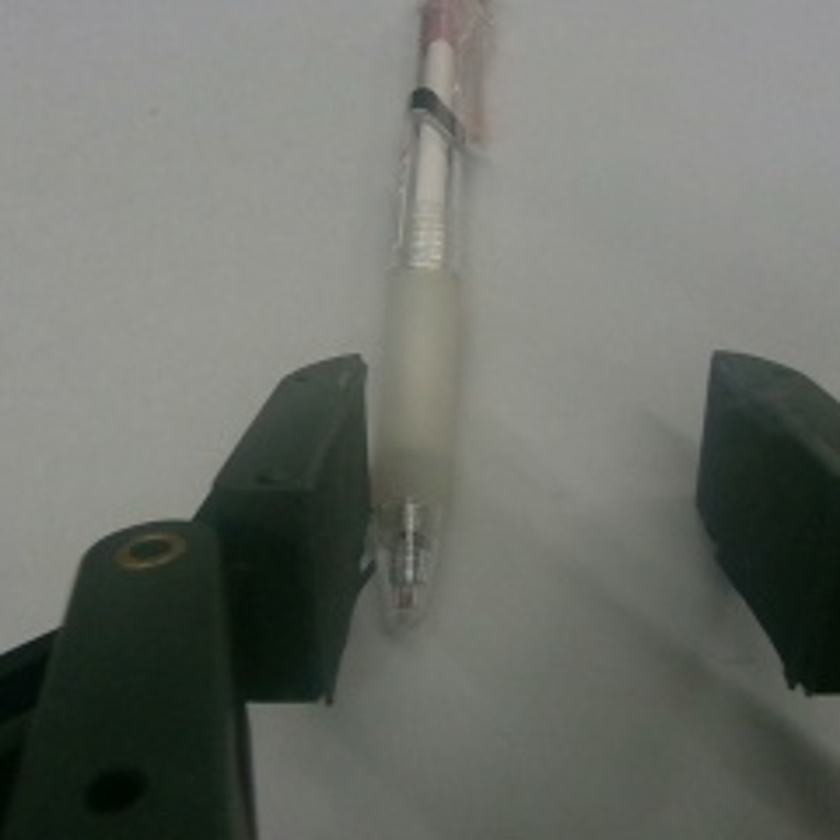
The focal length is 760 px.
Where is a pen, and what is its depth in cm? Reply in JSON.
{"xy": [425, 306], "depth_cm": 11.6}
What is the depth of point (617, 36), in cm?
15.7
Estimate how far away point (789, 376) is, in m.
0.088
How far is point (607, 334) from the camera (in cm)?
12.2
